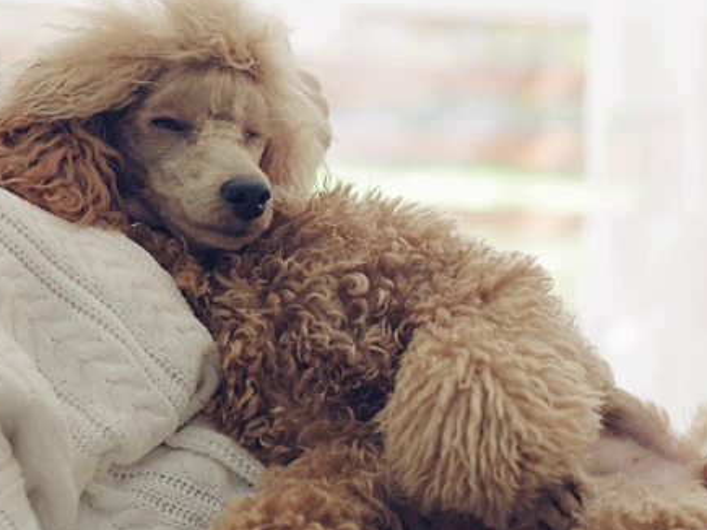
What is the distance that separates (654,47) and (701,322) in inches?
22.6

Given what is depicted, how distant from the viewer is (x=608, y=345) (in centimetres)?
249

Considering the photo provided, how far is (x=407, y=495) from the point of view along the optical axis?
790 mm

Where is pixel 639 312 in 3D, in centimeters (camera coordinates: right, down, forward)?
(59, 10, 245)

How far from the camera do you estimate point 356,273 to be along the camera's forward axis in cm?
85

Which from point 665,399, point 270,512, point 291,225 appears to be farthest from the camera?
point 665,399

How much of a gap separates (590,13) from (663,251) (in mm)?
563

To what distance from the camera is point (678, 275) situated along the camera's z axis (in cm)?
243

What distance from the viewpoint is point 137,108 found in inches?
35.8

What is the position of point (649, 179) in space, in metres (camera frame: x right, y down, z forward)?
(0.61, -0.18, 2.46)

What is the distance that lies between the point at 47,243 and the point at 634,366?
1.86 m

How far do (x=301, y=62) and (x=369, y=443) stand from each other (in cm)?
38

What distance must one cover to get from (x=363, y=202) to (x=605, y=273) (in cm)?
167

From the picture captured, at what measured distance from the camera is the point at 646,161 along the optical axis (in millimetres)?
2460

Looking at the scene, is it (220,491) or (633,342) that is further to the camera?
(633,342)

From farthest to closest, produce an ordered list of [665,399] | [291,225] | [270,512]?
[665,399] → [291,225] → [270,512]

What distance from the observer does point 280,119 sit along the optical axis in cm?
94

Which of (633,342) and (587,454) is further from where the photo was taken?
(633,342)

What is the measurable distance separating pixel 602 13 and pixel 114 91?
1.79 metres

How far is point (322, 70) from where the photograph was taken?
2611mm

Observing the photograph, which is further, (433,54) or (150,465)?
(433,54)

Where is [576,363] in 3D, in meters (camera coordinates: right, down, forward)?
(0.15, 0.07, 0.81)

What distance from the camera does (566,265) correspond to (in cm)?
268
